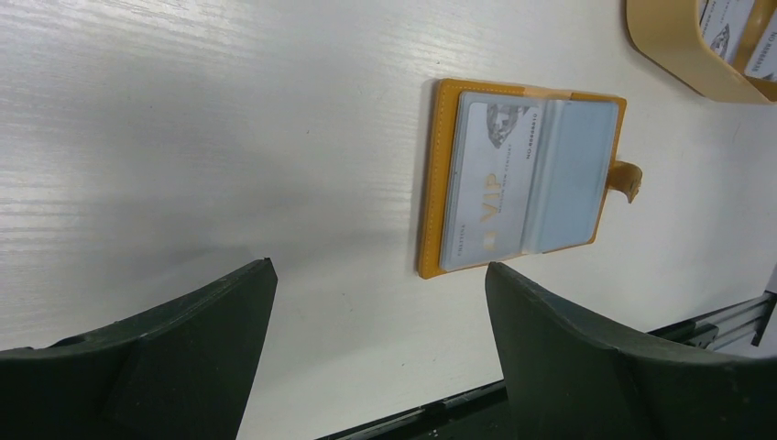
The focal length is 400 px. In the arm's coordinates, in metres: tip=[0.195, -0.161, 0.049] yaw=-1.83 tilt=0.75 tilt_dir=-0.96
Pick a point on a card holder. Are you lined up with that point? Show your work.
Card holder: pixel (524, 165)
Spot straight below the gripper: (335, 232)
Offset right in the image ≈ 0.112 m
Offset up in the image ≈ 0.021 m
Image right, in the arm's axes = (cos(yaw), sin(yaw)) = (cos(-1.83), sin(-1.83)) = (-0.256, -0.967)
Image up, in the arm's axes = (-sin(yaw), cos(yaw)) = (0.967, -0.256)
Move = offset right * image right + offset up * image up = 0.112 * (-0.256, -0.967) + 0.021 * (0.967, -0.256) = (-0.008, -0.114) m
Goal = tip + move = (0.195, -0.161) + (-0.008, -0.114) = (0.187, -0.275) m
Length of the move = sqrt((-0.008)^2 + (-0.114)^2) = 0.114 m
Lined up (within 0.02 m)? 0.114 >= 0.02, so no
